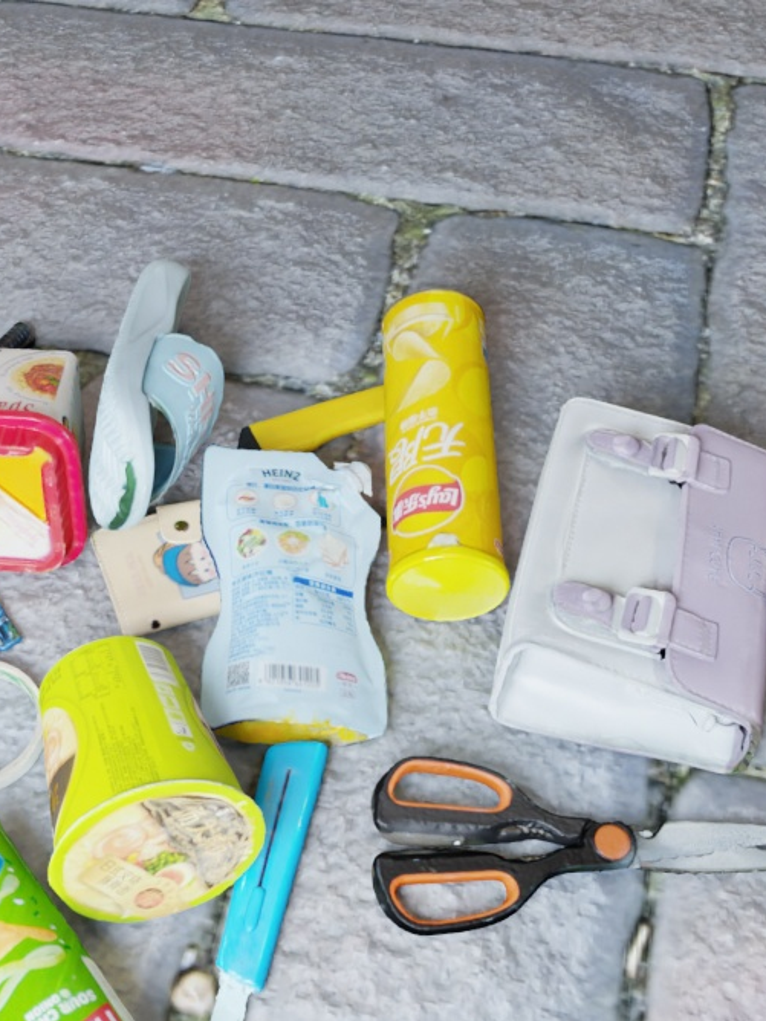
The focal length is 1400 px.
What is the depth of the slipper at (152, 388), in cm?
91.0
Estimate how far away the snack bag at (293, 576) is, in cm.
82.9
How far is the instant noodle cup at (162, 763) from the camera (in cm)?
74.5
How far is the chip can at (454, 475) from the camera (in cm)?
87.6
